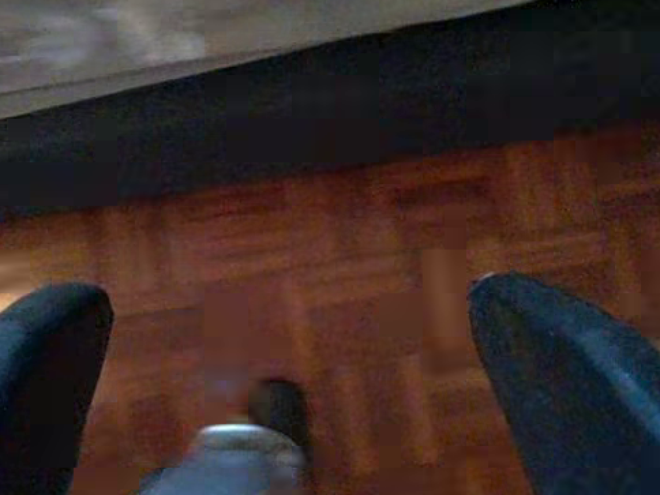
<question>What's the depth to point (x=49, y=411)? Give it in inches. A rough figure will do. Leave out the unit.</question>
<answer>3</answer>
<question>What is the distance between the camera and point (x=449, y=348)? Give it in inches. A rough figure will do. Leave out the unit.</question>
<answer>26</answer>
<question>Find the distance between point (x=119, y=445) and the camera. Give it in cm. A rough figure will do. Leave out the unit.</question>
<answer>64</answer>
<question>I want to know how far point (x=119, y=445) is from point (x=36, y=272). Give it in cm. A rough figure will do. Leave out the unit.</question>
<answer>24</answer>
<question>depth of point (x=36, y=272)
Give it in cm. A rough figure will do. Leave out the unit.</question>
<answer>65</answer>
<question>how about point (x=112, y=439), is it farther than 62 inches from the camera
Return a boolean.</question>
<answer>false</answer>
